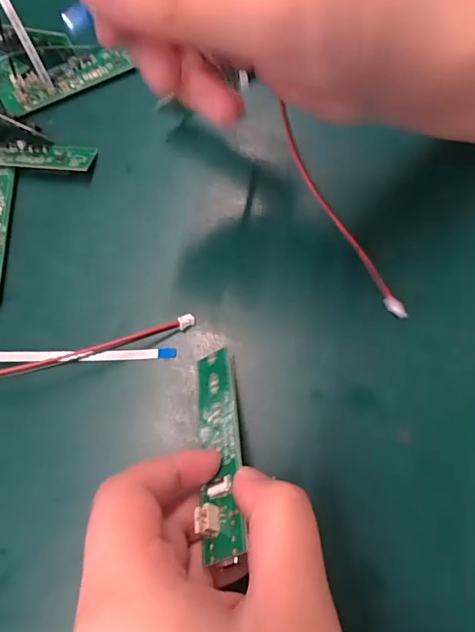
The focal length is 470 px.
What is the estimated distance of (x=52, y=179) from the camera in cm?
25.6

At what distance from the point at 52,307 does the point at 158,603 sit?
15.2 cm

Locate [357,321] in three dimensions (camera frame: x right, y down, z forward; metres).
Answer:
(0.059, 0.003, 0.226)

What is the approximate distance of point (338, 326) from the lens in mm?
225

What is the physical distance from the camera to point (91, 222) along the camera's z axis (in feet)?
0.813

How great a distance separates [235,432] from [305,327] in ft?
0.220

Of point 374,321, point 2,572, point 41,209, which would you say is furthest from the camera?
point 41,209

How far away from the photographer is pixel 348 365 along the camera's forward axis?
21.5 centimetres

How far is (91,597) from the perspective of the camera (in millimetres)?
115

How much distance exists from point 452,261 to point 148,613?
0.203 meters

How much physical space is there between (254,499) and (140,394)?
0.086 m

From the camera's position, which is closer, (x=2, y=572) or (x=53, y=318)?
(x=2, y=572)

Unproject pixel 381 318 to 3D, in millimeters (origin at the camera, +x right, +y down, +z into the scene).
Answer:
(71, 1, 225)

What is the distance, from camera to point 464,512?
0.624 ft

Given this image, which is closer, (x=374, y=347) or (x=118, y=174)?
(x=374, y=347)

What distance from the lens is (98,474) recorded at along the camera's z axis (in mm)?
202

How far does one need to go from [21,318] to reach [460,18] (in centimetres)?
21.4

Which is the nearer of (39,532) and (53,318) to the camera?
(39,532)

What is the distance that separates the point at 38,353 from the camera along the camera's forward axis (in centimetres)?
21.6

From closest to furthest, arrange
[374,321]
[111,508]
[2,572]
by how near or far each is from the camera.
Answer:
1. [111,508]
2. [2,572]
3. [374,321]

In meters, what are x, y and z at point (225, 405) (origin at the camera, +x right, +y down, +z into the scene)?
(-0.004, 0.036, 0.190)

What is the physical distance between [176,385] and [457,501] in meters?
0.129

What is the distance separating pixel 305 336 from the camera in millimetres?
222
